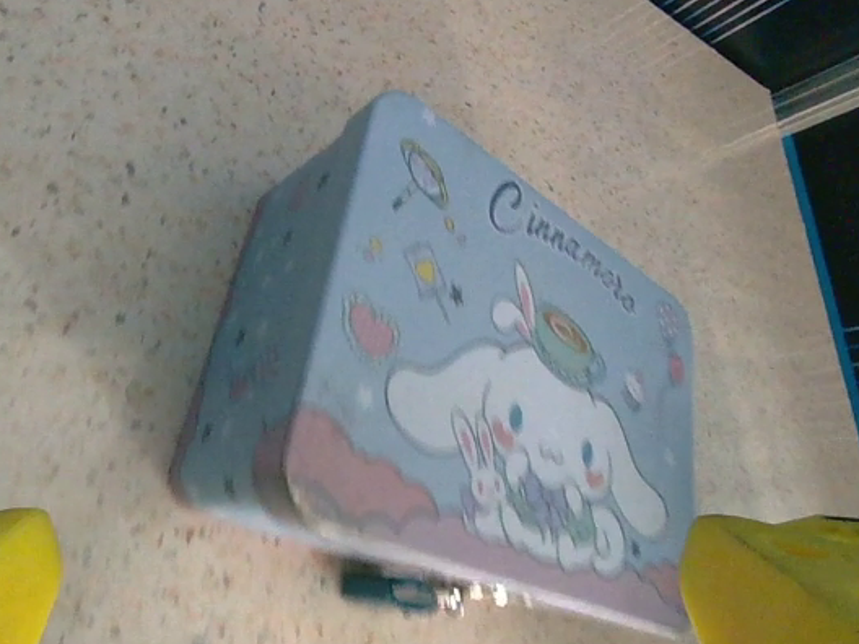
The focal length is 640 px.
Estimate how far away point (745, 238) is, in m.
0.533
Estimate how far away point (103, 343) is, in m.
0.194
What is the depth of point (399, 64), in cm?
31.1
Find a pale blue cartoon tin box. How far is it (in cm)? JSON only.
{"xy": [444, 387], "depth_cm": 17.2}
